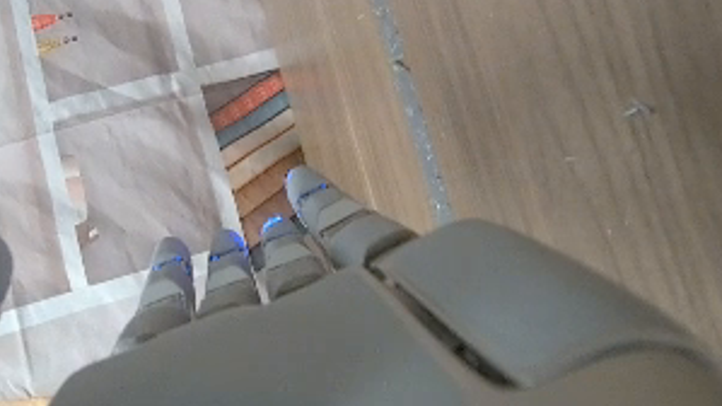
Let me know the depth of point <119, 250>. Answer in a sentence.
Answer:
The camera is 46.5 cm from point <119, 250>.
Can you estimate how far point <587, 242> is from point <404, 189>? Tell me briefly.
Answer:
About 13.5 cm.
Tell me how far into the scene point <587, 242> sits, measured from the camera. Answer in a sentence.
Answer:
I'd estimate 19.8 cm.
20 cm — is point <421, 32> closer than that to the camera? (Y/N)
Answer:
N
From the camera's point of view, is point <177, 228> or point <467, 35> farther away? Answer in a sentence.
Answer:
I'd go with point <177, 228>.
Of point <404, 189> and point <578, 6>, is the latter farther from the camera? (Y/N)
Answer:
N
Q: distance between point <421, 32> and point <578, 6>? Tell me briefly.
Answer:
approx 9.4 cm
